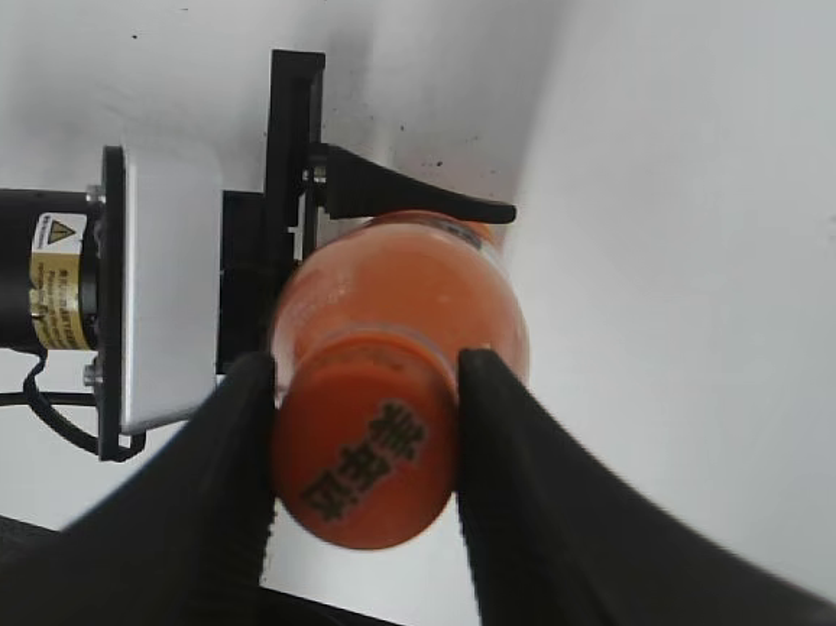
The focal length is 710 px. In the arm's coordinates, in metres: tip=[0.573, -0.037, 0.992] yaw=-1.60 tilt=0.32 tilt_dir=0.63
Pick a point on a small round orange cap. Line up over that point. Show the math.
Small round orange cap: at (366, 460)
Where the gripper would land: (370, 403)
Offset right in the picture ≈ 0.003 m
Offset up in the picture ≈ -0.002 m
Picture right, in the arm's axes = (cos(yaw), sin(yaw)) = (cos(-1.60), sin(-1.60)) = (-0.029, -1.000)
Picture up, in the arm's axes = (-sin(yaw), cos(yaw)) = (1.000, -0.029)
Move = offset right · picture right + offset up · picture up = 0.003 · (-0.029, -1.000) + (-0.002) · (1.000, -0.029) = (-0.002, -0.003) m
New position = tip + move = (0.573, -0.037) + (-0.002, -0.003) = (0.571, -0.040) m
Length of the move = √((-0.002)² + (-0.003)²) = 0.004 m
Lined up already (within 0.02 m)? 0.004 < 0.02, so yes
